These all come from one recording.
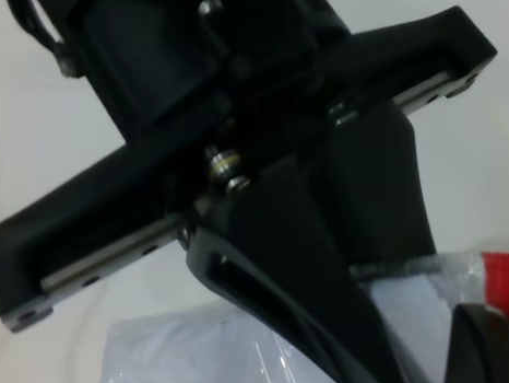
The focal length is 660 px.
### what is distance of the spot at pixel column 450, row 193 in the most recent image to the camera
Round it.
32 cm

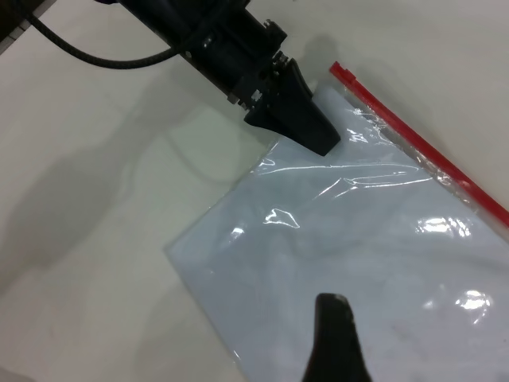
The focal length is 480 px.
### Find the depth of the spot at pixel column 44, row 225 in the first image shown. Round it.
13 cm

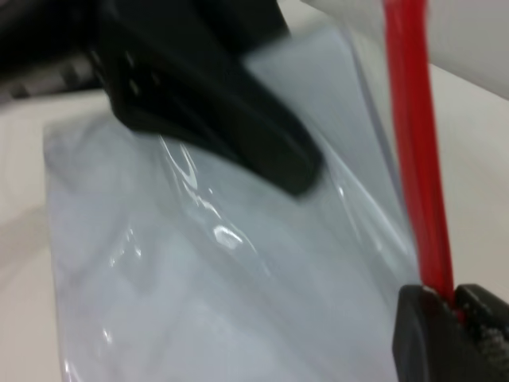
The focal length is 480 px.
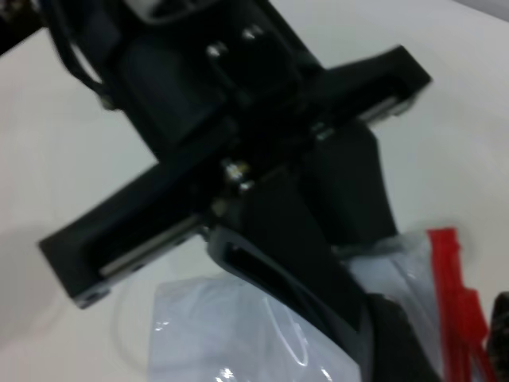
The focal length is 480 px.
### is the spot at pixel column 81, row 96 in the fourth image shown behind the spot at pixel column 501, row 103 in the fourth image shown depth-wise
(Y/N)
Y

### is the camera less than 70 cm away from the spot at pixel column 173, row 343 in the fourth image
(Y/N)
Y

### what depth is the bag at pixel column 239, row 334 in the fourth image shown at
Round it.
29 cm

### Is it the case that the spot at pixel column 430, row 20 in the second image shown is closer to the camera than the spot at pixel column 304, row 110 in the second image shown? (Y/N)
N

